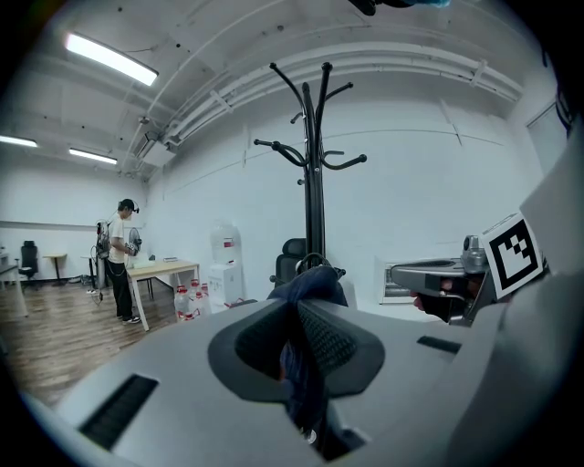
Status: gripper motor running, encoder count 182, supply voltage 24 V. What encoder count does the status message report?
The status message reports an encoder count of 182.
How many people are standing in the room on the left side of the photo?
One person
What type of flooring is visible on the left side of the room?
The floor has a brown, wood-look plank surface.
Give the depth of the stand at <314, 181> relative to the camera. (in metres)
0.35
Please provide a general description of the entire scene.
The photo shows an indoor room with white walls and ceiling lights, viewed through a wide-angle lens with a gripper in the foreground holding dark blue fabric. A black coat rack rises behind the gripper, with a water dispenser and large bottles nearby. On the left, a person in a light top and dark trousers stands beside a wooden-topped table, and a black-and-white square marker is visible on the right.
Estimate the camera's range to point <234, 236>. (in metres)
1.59
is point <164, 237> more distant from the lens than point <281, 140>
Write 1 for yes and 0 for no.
1
